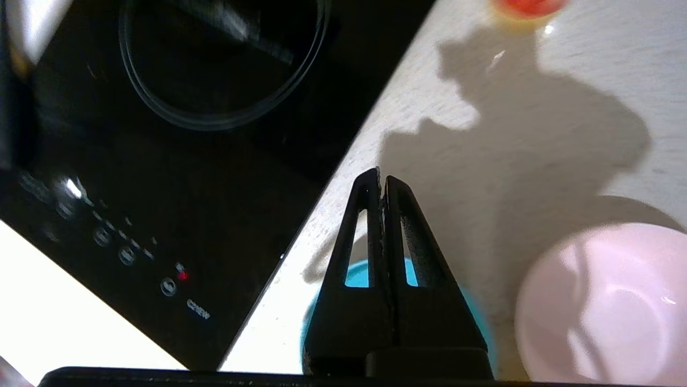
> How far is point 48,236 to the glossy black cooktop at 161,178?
12.3 cm
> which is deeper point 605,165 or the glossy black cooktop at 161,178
the glossy black cooktop at 161,178
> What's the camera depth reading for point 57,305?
31.4 cm
